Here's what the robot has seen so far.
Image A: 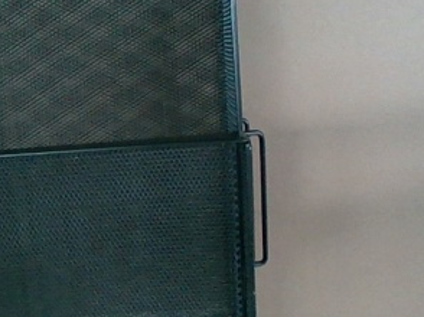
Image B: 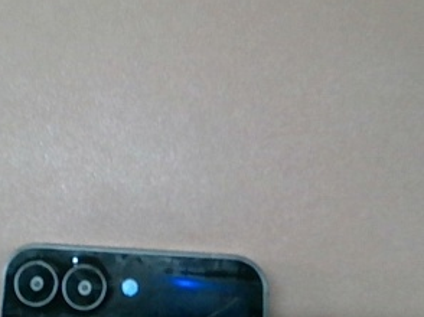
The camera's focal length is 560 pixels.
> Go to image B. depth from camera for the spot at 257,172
17.1 cm
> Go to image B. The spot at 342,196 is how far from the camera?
16.9 cm
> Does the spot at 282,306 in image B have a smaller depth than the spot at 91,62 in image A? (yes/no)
yes
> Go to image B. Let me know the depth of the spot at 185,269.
15.8 cm
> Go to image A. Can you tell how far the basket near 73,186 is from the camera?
48.2 cm
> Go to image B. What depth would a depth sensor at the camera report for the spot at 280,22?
17.9 cm
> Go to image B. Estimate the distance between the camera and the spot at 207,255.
16.2 cm
